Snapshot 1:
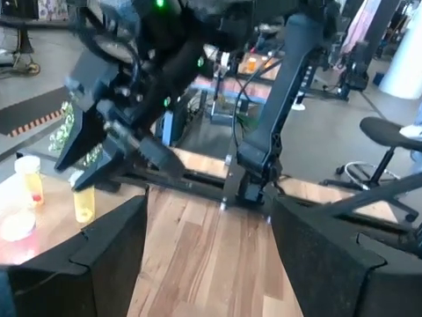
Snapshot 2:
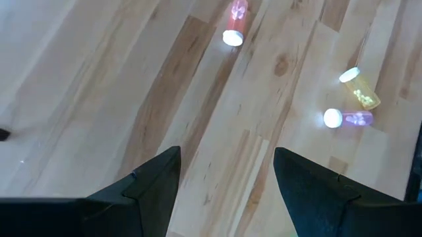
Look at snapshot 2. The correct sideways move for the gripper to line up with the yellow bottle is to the right.
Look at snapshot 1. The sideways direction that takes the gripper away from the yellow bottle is right.
